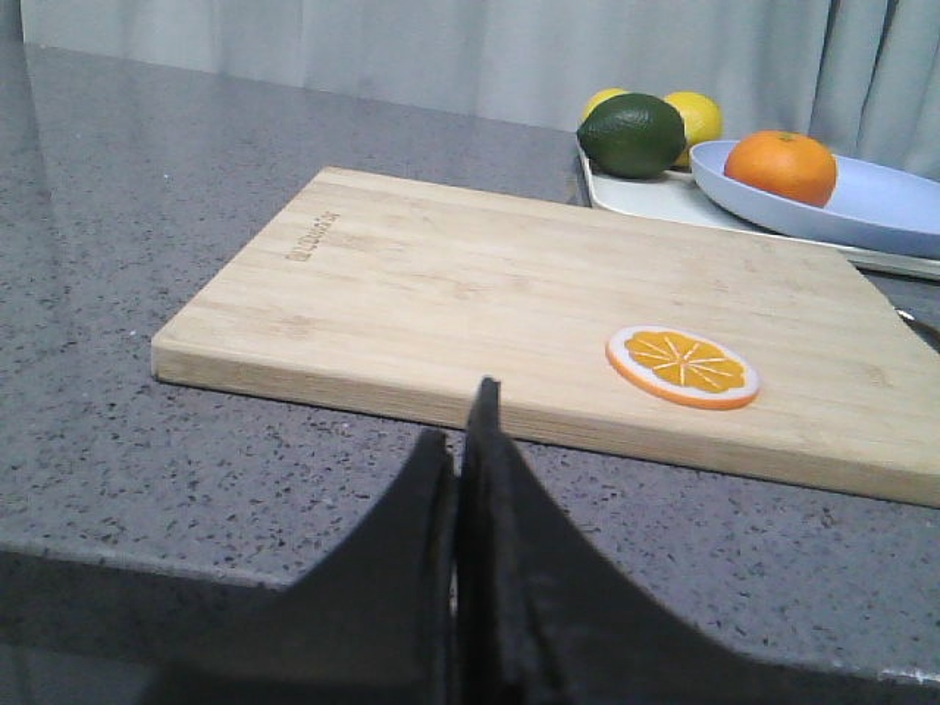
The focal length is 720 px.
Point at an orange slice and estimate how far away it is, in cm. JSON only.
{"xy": [683, 367], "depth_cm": 28.1}
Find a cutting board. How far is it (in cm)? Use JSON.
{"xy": [387, 293], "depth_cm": 31.3}
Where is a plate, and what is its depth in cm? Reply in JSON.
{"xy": [883, 209], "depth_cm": 60.2}
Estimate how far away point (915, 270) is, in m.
0.474
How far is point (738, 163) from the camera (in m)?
0.518
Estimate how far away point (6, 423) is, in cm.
22.8
